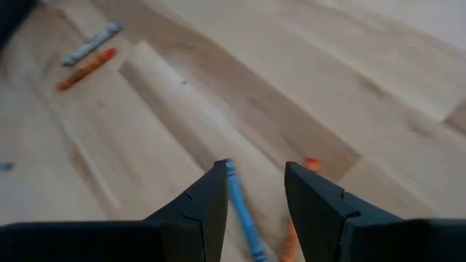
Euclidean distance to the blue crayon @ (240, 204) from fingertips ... 70 millimetres
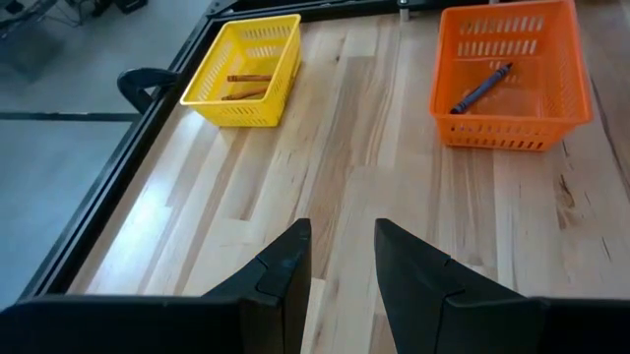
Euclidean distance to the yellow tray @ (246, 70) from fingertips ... 398 millimetres
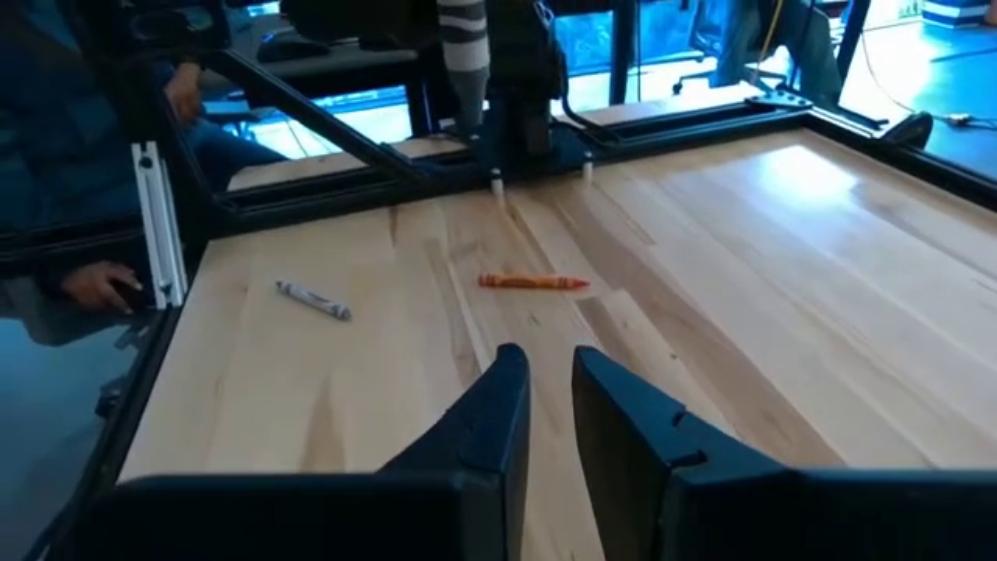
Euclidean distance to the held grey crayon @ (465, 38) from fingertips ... 68 millimetres
